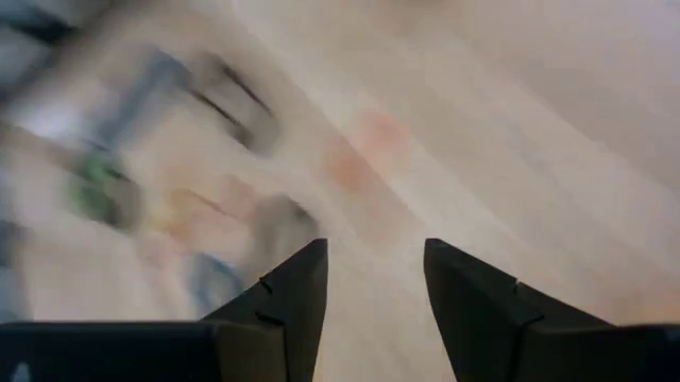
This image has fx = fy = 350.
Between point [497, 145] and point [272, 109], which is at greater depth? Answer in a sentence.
Point [272, 109] is deeper.
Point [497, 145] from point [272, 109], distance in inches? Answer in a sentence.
I'd say 9.2 inches.
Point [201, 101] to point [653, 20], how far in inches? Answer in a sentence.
They're about 17.7 inches apart.
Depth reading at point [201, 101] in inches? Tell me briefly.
Close to 16.7 inches.
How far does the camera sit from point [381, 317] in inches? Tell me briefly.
10.6 inches or so.
